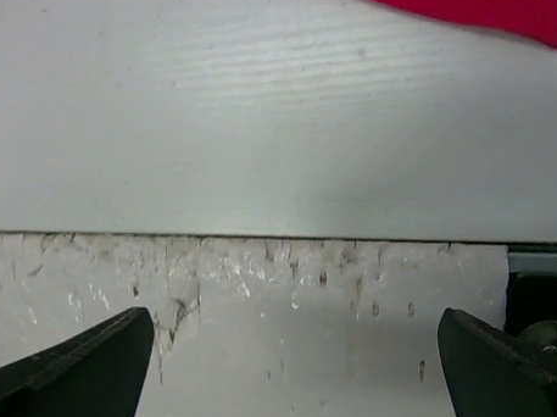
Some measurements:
[request] Can you tell me the distance from the gripper's fingers to the red cloth located at (534,0) (cm)? Answer in a sentence.
[reply] That's about 16.7 centimeters.
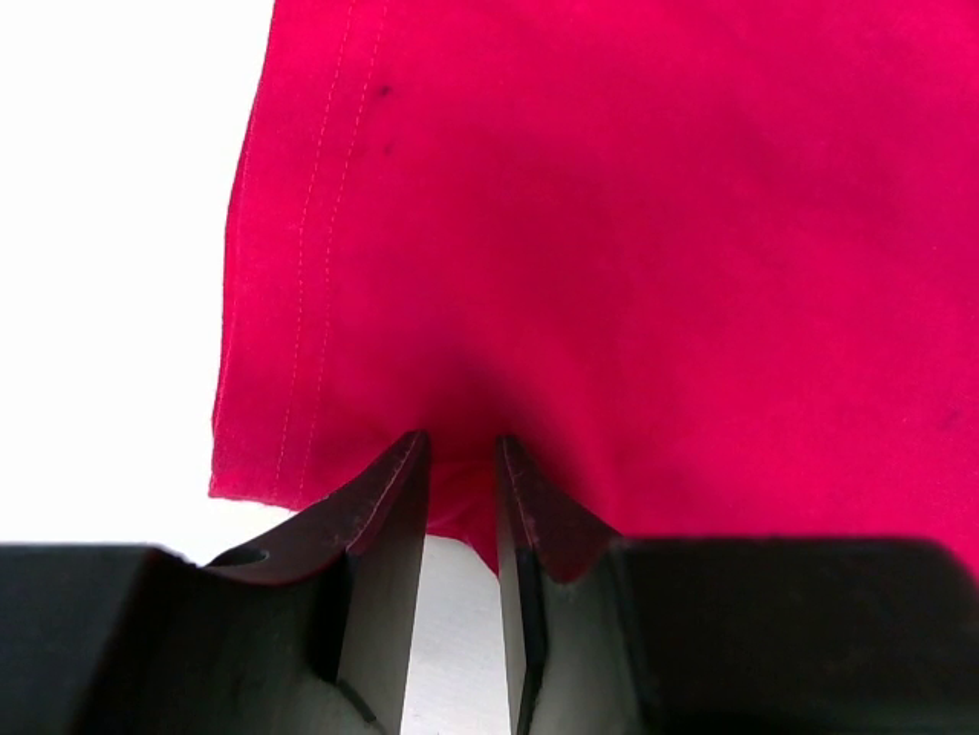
[request] Can you tell me the distance from the gripper's fingers to the red cloth located at (653,238) (cm)? Answer in a sentence.
[reply] That's about 6.8 centimeters.
